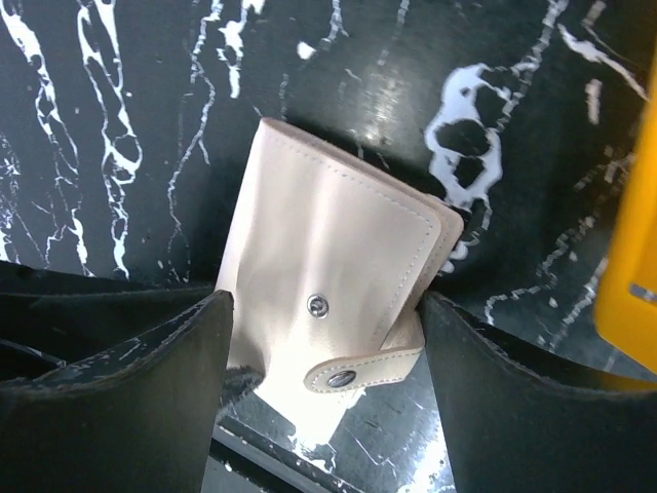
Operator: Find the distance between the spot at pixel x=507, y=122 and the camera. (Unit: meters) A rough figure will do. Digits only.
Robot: 0.12
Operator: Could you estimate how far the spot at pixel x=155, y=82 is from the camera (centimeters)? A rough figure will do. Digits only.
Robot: 17
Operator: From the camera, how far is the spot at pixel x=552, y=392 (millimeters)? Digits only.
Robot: 61
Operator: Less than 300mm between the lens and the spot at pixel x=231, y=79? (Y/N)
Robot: Y
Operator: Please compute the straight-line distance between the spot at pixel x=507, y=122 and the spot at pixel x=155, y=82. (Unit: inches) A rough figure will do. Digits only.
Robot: 6
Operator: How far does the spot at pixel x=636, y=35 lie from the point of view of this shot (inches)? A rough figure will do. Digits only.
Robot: 4
